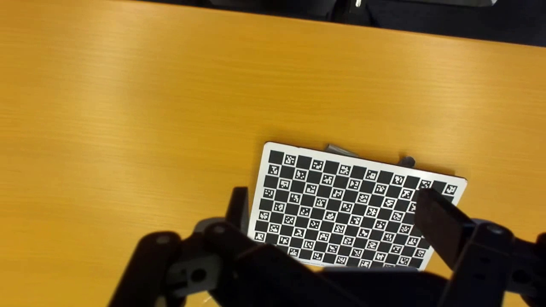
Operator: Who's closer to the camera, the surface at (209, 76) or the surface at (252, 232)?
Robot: It looks like the surface at (209, 76) is nearer.
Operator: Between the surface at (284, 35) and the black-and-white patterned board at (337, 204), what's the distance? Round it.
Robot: My estimate is 25 cm.
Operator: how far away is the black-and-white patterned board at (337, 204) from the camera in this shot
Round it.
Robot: Close to 47 cm.
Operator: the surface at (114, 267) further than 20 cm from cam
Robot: yes
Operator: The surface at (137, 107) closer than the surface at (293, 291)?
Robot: no
